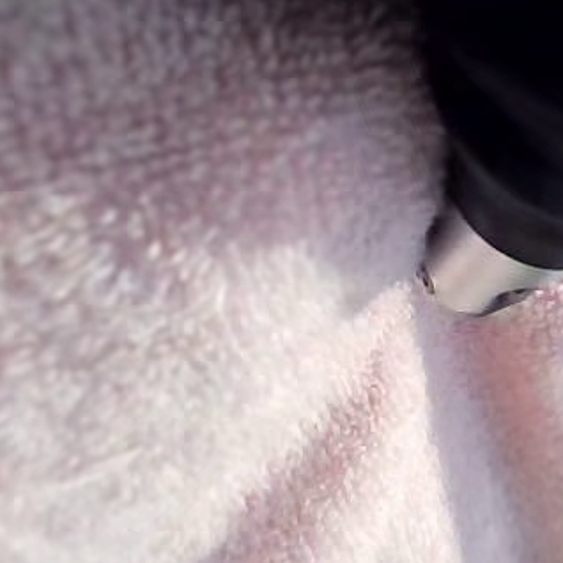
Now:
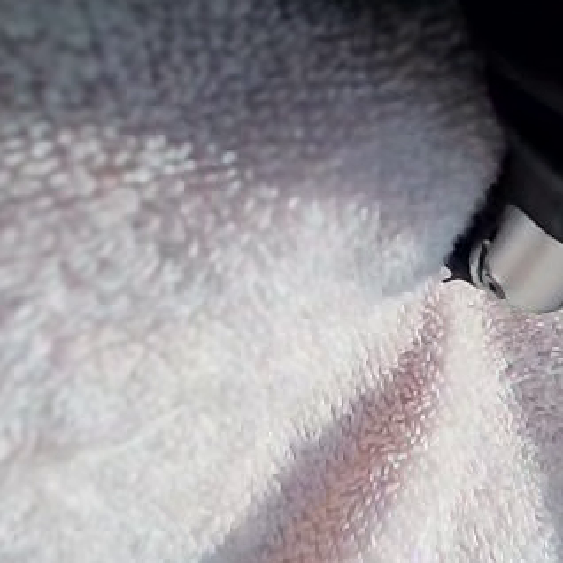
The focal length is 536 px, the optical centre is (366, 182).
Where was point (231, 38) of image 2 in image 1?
moved
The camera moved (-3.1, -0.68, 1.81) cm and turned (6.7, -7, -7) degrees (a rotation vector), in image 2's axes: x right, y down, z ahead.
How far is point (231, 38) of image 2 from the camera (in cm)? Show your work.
Same point in image 1: it moved, so can't triangulate
Depth by eye ≈ 7.3 cm
